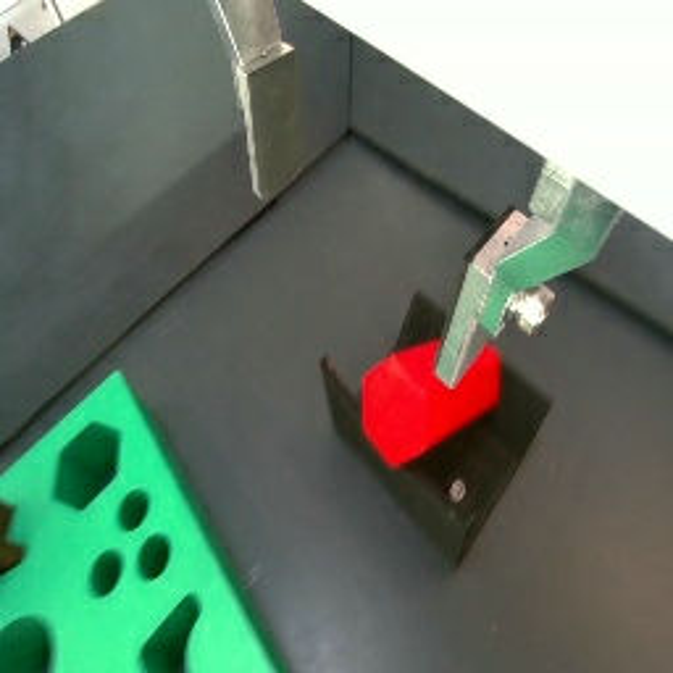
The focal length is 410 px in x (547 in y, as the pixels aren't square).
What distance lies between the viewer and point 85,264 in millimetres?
392

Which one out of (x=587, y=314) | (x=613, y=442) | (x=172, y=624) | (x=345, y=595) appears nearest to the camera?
(x=172, y=624)

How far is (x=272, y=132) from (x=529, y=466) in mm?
261

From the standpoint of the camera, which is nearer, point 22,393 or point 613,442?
point 613,442

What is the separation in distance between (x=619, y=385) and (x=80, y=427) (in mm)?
418

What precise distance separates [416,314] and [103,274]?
300 millimetres

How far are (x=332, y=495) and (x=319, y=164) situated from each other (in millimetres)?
308

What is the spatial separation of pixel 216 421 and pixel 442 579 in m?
0.203

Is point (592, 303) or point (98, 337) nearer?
point (592, 303)

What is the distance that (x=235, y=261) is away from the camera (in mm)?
442

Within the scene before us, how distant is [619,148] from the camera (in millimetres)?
62

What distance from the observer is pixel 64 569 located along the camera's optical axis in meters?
0.264

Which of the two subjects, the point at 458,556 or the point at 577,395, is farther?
the point at 577,395

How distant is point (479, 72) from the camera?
0.244 ft

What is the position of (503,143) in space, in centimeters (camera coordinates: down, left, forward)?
(-14.2, -16.9, 39.6)

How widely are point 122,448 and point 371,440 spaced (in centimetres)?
18.3

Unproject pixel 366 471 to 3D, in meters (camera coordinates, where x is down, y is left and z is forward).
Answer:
(0.077, -0.029, 0.317)

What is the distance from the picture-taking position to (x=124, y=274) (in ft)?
1.335

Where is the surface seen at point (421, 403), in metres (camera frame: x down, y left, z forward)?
(0.027, -0.052, 0.228)

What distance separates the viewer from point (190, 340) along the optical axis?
1.317 ft

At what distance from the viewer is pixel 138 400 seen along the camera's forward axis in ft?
1.111

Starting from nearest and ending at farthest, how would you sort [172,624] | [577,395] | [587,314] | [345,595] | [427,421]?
[427,421]
[172,624]
[345,595]
[577,395]
[587,314]

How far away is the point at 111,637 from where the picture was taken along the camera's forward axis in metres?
0.241
